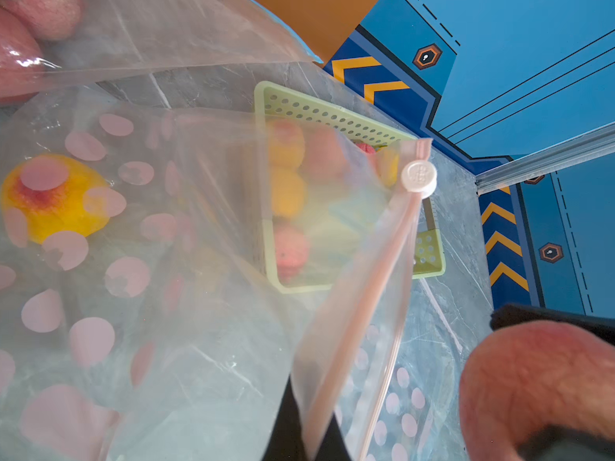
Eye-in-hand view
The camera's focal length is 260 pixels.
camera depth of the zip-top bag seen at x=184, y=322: 26.4 cm
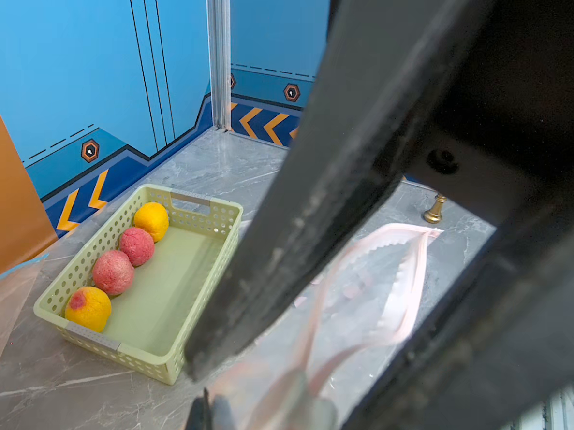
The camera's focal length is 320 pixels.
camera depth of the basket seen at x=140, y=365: 37.5 cm
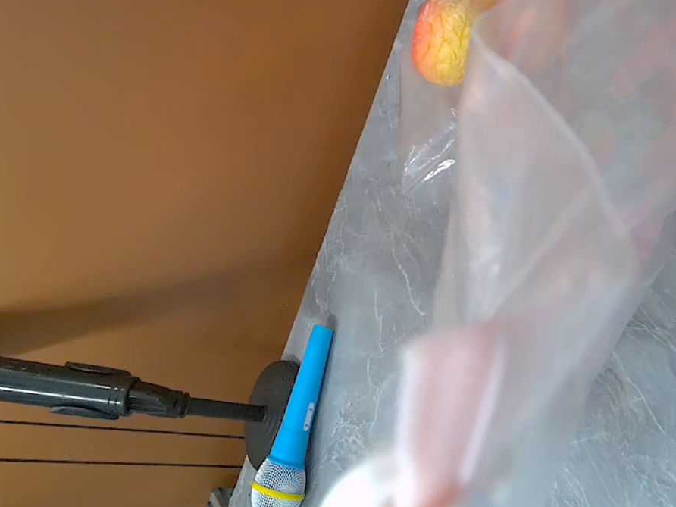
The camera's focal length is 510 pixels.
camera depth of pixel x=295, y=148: 63.1 cm
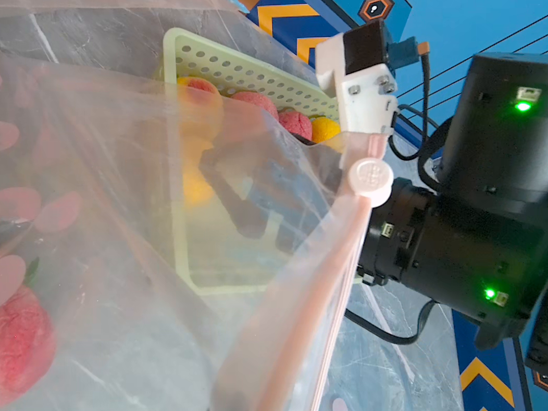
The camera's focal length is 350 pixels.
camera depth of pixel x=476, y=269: 18.5 cm
